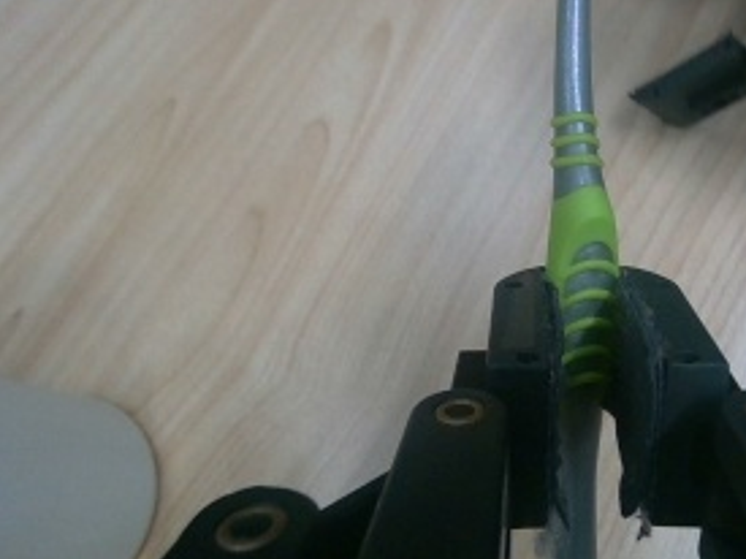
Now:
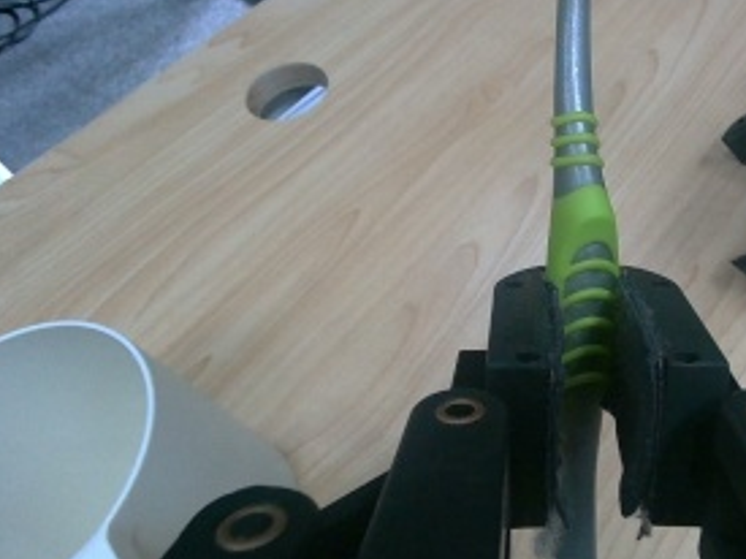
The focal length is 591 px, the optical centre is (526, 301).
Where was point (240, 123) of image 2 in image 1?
[5, 1]
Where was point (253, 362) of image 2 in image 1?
[76, 307]
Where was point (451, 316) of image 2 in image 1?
[306, 214]
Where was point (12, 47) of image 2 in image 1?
out of view
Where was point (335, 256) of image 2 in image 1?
[154, 161]
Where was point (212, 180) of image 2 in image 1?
out of view
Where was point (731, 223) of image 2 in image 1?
[630, 48]
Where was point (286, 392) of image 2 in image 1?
[122, 336]
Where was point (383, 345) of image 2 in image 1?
[229, 263]
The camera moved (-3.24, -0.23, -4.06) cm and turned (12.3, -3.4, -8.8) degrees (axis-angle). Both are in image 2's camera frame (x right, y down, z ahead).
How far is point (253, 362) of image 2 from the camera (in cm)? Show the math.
Same point in image 1: (76, 307)
Lens distortion: small
Without the rotation = (76, 307) rotated by (-12.3, 3.4, 8.8) degrees = (118, 367)
Disparity in x = 118 - 253 = -135 px
Pixels from centre = 118 - 526 = -408 px
Depth = (focal length * move right - pixels from centre * move ahead) / disparity = (591 * (-3.24) - (-408) * (-4.06)) / (-135) = (-1914.84 - 1656.48) / (-135) = -3571.32 / (-135) = 26.5 cm
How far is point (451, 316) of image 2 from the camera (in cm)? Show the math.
Same point in image 1: (306, 214)
Lens distortion: small
Without the rotation = (306, 214) rotated by (-12.3, 3.4, 8.8) degrees = (354, 313)
Disparity in x = 354 - 451 = -97 px
Pixels from centre = 354 - 526 = -172 px
Depth = (focal length * move right - pixels from centre * move ahead) / disparity = (591 * (-3.24) - (-172) * (-4.06)) / (-97) = (-1914.84 - 698.32) / (-97) = -2613.16 / (-97) = 26.9 cm
